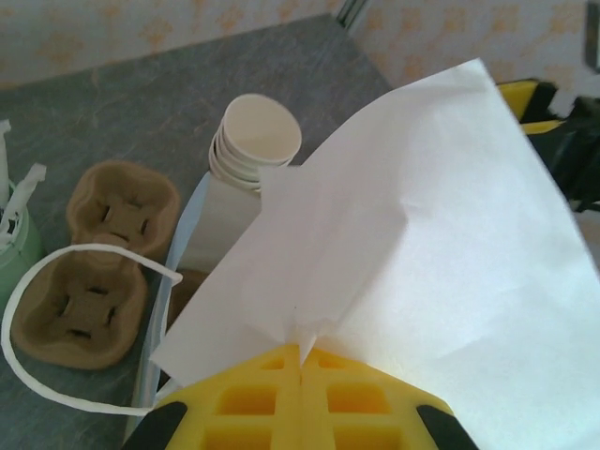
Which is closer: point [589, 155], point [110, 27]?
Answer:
point [589, 155]
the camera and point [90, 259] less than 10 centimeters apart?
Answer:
no
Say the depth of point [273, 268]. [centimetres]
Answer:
11.8
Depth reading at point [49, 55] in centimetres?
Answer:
48.9
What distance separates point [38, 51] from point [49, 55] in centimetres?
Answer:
1.5
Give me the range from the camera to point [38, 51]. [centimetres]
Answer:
47.5
